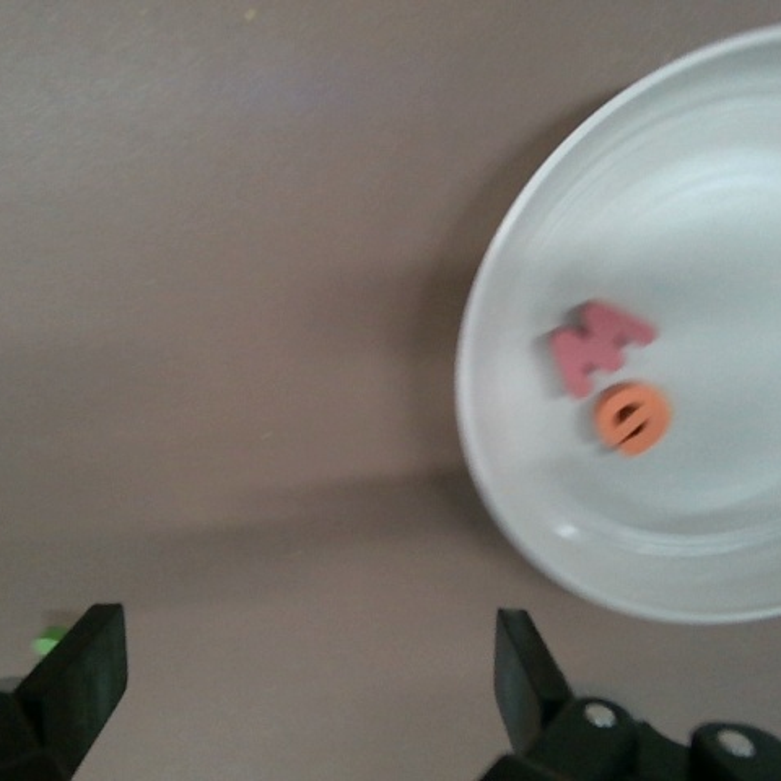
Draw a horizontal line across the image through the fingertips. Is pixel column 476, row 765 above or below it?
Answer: Below.
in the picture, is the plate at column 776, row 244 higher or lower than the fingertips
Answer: Higher.
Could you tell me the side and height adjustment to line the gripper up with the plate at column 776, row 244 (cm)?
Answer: 15.4 centimetres right, then 10.4 centimetres up.
